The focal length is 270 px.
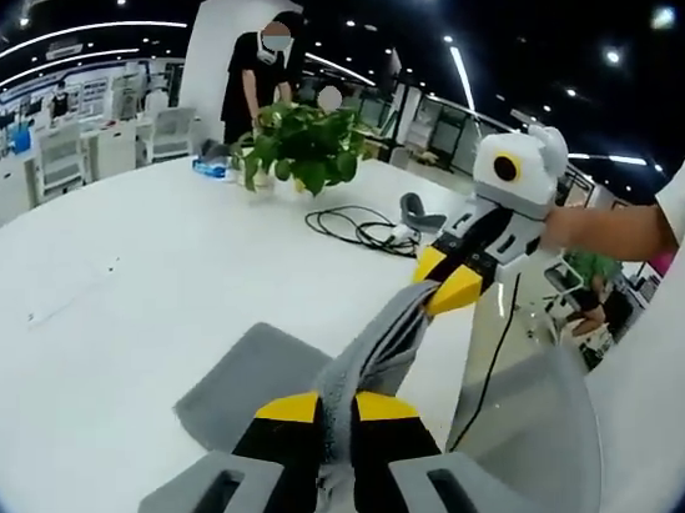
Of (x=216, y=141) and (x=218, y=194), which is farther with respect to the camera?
(x=216, y=141)

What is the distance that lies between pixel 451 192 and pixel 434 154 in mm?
5186

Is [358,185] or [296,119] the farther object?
[358,185]

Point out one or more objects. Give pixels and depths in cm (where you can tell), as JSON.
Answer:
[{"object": "potted green plant", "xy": [300, 144], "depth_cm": 61.9}, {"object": "grey towel", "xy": [256, 381], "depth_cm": 28.1}, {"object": "white table", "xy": [106, 293]}]

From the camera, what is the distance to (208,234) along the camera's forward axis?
518 millimetres

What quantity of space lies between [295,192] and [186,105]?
322.1 cm

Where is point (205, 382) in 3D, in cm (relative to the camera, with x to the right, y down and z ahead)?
(-16.4, 14.6, 25.7)

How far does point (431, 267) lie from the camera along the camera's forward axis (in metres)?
0.203

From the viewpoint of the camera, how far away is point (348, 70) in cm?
482.8

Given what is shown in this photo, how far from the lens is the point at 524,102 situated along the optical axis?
3.934 meters

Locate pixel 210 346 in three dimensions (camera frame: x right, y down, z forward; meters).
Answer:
(-0.175, 0.115, 0.303)

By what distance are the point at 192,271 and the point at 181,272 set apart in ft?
0.070

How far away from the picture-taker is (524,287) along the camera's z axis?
254.7 cm

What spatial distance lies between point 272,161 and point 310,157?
9.9cm

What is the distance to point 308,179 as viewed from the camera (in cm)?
64.0

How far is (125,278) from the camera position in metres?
0.343

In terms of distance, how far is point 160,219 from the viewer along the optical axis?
1.704 ft

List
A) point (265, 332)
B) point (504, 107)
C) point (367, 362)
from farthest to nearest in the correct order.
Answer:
point (504, 107) > point (265, 332) > point (367, 362)
